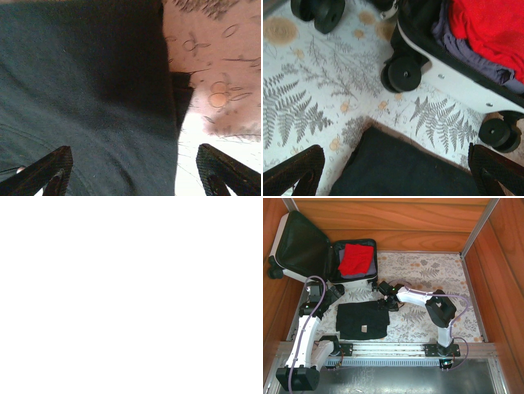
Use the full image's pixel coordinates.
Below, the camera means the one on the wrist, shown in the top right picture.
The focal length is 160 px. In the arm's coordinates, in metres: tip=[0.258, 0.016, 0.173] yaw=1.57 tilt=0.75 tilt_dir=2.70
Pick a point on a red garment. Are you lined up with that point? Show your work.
Red garment: pixel (491, 29)
Spot straight below the gripper: (356, 139)
Error right in the image ~ 0.205 m
Error up in the image ~ 0.182 m
Image right, in the arm's axes = (cos(yaw), sin(yaw)) = (cos(1.57), sin(1.57)) = (0.001, 1.000)
Image up, in the arm's axes = (-sin(yaw), cos(yaw)) = (-1.000, 0.001)
Move = error right * image right + error up * image up = 0.205 * (0.001, 1.000) + 0.182 * (-1.000, 0.001) = (-0.182, 0.205) m
New position = tip + move = (0.258, 0.016) + (-0.182, 0.205) = (0.076, 0.221) m
Distance to move = sqrt((-0.182)**2 + 0.205**2) = 0.274 m
Lined up (within 0.02 m)? 0.274 >= 0.02, so no
